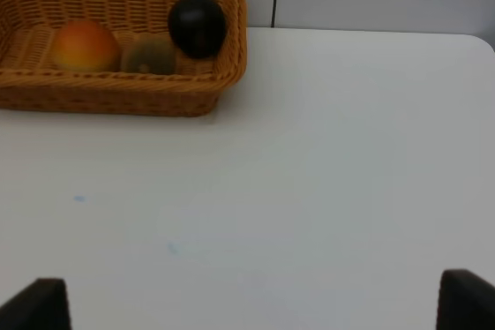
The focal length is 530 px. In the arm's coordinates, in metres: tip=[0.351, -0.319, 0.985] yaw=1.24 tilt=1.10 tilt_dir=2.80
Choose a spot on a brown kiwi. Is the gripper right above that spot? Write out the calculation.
Brown kiwi: at (152, 56)
Where the gripper would land: below the picture
Error right in the picture ≈ -0.076 m
Error up in the picture ≈ 0.335 m
Picture right, in the arm's axes = (cos(yaw), sin(yaw)) = (cos(1.24), sin(1.24)) = (0.325, 0.946)
Picture up, in the arm's axes = (-sin(yaw), cos(yaw)) = (-0.946, 0.325)
Move = error right * picture right + error up * picture up = -0.076 * (0.325, 0.946) + 0.335 * (-0.946, 0.325) = (-0.342, 0.037) m
Target = tip + move = (0.351, -0.319) + (-0.342, 0.037) = (0.009, -0.282) m
Length of the move = sqrt((-0.342)^2 + 0.037^2) = 0.344 m
Lined up (within 0.02 m)? 0.344 >= 0.02, so no
